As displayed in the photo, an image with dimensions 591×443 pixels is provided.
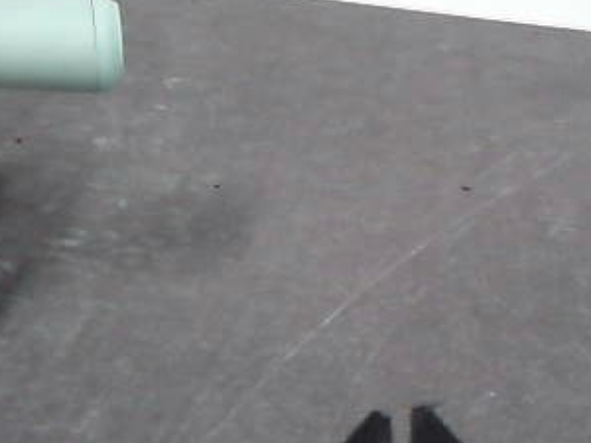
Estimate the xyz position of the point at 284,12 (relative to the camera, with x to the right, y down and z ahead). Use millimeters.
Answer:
(-8, -158, 676)

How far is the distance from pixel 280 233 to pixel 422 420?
0.298m

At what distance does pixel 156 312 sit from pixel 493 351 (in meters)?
0.133

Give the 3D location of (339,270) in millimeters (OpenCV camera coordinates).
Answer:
(19, 22, 388)

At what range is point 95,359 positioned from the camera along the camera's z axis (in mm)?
328

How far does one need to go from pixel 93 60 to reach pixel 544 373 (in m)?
0.199

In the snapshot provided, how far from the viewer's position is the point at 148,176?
0.446m

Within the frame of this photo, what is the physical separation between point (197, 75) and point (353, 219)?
18.1 cm

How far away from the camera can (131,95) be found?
1.725ft

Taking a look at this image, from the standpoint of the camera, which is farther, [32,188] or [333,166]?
[333,166]

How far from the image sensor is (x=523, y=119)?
54.7 cm

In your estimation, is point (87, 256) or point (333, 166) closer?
point (87, 256)

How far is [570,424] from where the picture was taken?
31.4cm

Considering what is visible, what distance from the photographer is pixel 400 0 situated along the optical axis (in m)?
0.715

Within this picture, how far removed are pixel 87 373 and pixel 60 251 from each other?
0.079 m

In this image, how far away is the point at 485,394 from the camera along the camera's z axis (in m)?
0.324

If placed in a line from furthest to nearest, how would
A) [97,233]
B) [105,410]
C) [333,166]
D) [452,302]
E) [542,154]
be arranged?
[542,154] > [333,166] > [97,233] > [452,302] > [105,410]

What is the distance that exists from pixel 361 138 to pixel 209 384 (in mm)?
220

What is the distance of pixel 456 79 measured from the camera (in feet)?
1.945

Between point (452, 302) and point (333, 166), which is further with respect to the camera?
point (333, 166)

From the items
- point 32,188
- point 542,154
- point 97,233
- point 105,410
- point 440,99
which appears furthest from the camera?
point 440,99

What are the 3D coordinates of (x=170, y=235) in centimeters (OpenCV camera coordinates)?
(-5.5, 0.6, 40.2)

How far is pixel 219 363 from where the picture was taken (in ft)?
1.083
